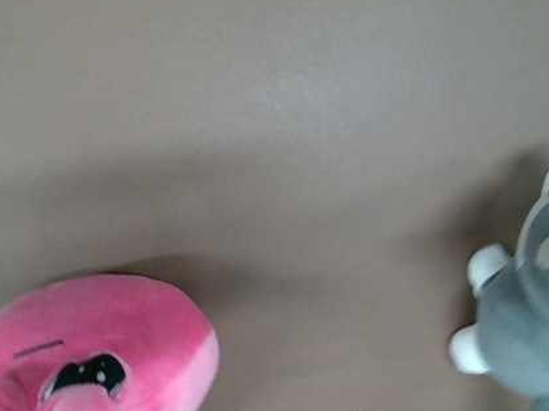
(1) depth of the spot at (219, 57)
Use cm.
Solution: Around 40.7 centimetres.
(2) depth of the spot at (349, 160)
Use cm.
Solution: Around 42.6 centimetres.
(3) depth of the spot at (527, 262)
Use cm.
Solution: Around 33.5 centimetres.
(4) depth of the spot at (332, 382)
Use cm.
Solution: Around 45.5 centimetres.
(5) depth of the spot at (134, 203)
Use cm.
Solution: Around 42.0 centimetres.
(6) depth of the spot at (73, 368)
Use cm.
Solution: Around 27.1 centimetres.
